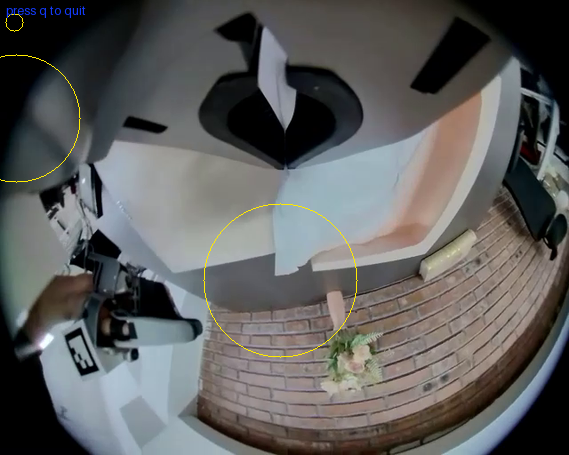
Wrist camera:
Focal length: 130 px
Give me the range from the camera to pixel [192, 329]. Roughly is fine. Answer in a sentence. Along the camera's viewing axis, pixel [192, 329] is 0.12 metres out.
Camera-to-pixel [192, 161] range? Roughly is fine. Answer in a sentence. The range from the camera to pixel [192, 161] is 0.14 metres.
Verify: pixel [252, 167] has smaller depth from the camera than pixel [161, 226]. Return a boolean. True
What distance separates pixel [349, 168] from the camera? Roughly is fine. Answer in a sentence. The camera is separated from pixel [349, 168] by 0.14 metres.
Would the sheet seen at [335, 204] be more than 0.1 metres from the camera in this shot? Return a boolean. True
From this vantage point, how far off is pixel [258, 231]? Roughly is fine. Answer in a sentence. The distance between the lens and pixel [258, 231] is 0.22 metres.
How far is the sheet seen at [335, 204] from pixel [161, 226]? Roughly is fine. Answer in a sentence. Pixel [161, 226] lies at a distance from the sheet seen at [335, 204] of about 0.27 metres.
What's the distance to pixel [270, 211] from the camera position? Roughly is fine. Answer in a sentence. The range from the camera to pixel [270, 211] is 0.20 metres.
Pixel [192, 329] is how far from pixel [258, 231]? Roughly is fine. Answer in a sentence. Taking depth into account, pixel [258, 231] and pixel [192, 329] are 0.17 metres apart.
